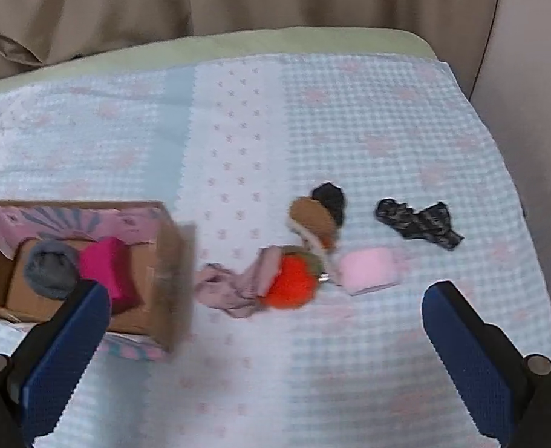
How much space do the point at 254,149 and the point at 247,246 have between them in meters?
0.180

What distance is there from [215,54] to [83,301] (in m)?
0.799

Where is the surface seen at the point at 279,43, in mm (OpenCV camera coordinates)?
(11, -411, 782)

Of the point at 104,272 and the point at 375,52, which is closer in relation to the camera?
the point at 104,272

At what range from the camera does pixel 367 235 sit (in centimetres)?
51.9

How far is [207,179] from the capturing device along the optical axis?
59.1cm

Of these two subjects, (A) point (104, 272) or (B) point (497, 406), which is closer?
(B) point (497, 406)

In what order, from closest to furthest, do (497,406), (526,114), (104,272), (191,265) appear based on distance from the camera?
1. (497,406)
2. (104,272)
3. (191,265)
4. (526,114)

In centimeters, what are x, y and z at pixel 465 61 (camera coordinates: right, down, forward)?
(51.9, -42.0, 83.6)

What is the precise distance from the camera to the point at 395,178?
563 millimetres

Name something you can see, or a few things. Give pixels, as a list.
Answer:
- cardboard box [81,274]

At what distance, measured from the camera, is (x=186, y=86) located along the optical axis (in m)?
0.713

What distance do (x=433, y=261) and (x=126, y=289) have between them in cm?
42.2

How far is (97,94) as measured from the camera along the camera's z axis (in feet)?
2.380

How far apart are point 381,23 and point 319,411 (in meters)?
0.915

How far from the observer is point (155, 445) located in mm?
387

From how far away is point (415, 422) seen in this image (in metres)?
0.379

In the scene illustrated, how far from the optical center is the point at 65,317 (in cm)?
8.8
